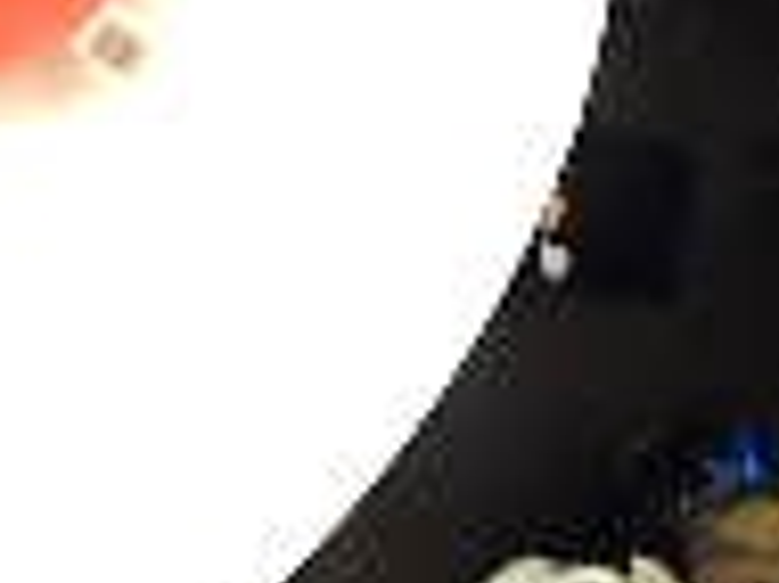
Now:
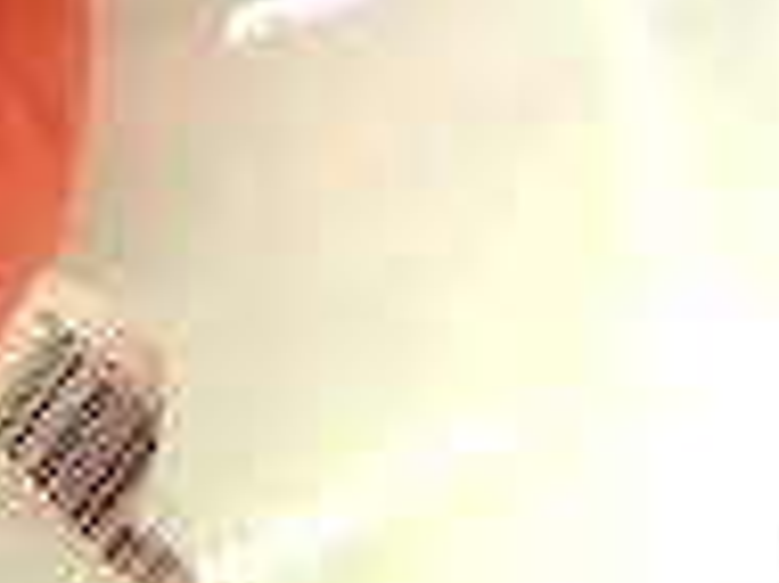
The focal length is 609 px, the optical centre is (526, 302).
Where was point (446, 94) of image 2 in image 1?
out of view
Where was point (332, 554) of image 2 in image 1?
[190, 158]
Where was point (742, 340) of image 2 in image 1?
[392, 87]
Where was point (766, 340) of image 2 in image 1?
[410, 90]
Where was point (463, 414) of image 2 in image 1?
[247, 101]
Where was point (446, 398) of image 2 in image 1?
[240, 93]
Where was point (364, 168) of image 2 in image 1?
[208, 7]
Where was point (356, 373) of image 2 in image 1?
[203, 79]
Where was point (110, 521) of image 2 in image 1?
[116, 60]
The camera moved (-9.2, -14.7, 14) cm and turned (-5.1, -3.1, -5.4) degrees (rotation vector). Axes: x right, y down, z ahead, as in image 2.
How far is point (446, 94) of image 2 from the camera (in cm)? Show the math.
In image 1: out of view, so can't triangulate
Estimated depth ~ 10.1 cm
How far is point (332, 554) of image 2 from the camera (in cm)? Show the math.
In image 1: (190, 158)
Lens distortion: too large to triangulate
Estimated depth ~ 10.7 cm
